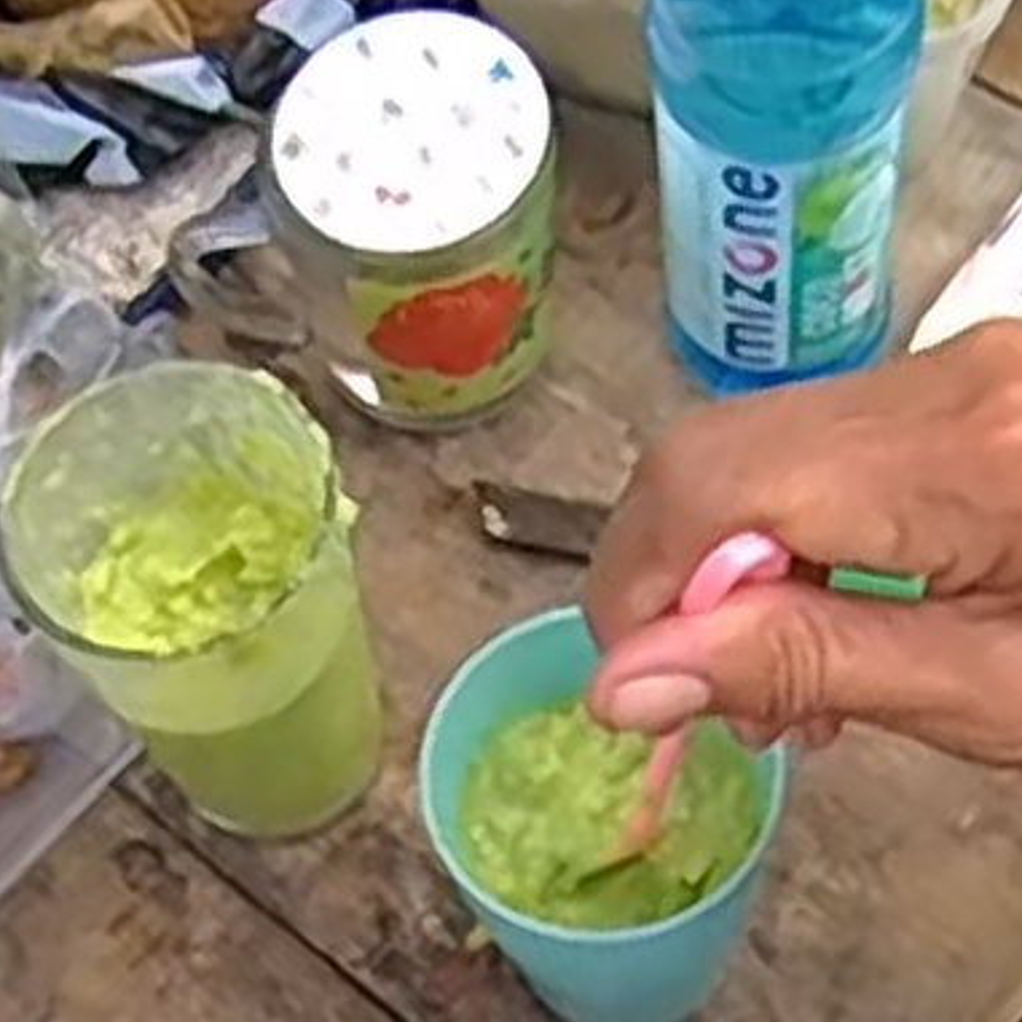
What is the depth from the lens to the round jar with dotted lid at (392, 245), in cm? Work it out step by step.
Opposite edges: (416, 10), (416, 431)
True size parallel to the image plane ≈ 10.9 cm
Apparent size = 431 - 10 = 421 px
Focal length ≈ 1990 px
Distance = focal length × true size / apparent size = 1990 × 10.9 / 421 = 51.5 cm
